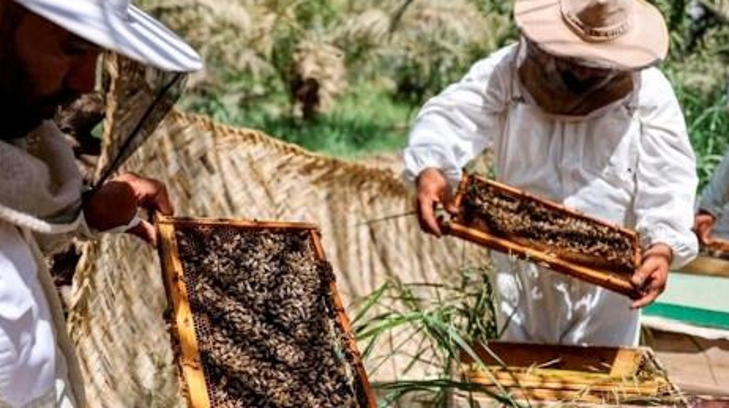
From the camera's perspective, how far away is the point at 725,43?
1212cm

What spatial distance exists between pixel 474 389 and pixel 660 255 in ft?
3.50

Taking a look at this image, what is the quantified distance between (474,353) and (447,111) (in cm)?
113

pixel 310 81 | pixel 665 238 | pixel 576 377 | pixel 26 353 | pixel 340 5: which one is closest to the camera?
pixel 26 353

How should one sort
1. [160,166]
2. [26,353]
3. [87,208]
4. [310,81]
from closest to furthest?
[26,353] → [87,208] → [160,166] → [310,81]

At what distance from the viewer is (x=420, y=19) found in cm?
1732

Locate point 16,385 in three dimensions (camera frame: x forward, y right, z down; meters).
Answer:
(1.52, -0.55, 0.29)

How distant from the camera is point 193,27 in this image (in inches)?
516

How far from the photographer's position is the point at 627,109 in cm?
377

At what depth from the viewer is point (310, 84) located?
50.1 feet

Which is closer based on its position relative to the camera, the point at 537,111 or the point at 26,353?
the point at 26,353

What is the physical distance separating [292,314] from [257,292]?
0.38 feet

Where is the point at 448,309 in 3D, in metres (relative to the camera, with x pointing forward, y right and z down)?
(4.19, 0.36, 0.46)

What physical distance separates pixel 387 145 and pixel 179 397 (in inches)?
387

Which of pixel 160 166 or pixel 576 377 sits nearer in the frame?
pixel 576 377

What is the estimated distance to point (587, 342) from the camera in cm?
397

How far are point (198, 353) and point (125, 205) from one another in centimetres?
39

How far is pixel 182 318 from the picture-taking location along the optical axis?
2.33 m

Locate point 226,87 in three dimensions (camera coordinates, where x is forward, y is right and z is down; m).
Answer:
(14.52, -2.06, -1.74)

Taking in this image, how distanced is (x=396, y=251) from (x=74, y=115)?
8.65 feet

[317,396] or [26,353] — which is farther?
[317,396]

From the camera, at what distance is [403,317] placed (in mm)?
3446

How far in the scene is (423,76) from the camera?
17.9 meters
